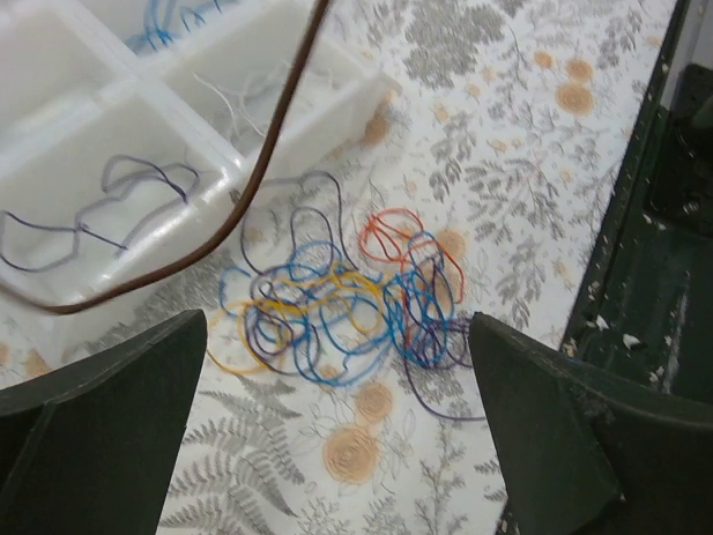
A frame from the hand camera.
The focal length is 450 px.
**what depth is pixel (613, 292) at**
About 15.6 inches

**What distance separates pixel (571, 369) from the camera?**
About 3.8 inches

**Need depth of pixel (135, 72) from the camera.**
About 13.3 inches

**For this image, determine the depth of pixel (537, 176).**
About 16.9 inches

**Range to pixel (440, 466)?**
About 13.0 inches

**Please tell me whether pixel (350, 178) or pixel (437, 510) is farther from the camera.**
Pixel (350, 178)

**how far between pixel (571, 369) and pixel (350, 178)**
About 13.1 inches

